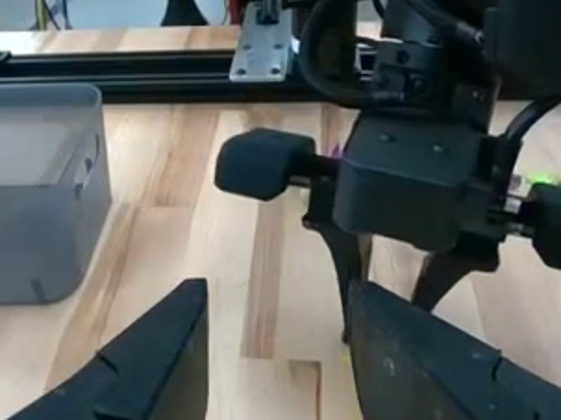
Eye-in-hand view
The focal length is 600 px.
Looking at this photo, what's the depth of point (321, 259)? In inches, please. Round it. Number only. 15
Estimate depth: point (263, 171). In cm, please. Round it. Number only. 29
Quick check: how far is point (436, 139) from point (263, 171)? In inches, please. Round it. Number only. 4
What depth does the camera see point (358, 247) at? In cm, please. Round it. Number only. 30
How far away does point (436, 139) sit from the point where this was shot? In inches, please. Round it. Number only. 9
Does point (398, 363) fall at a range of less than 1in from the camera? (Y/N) N
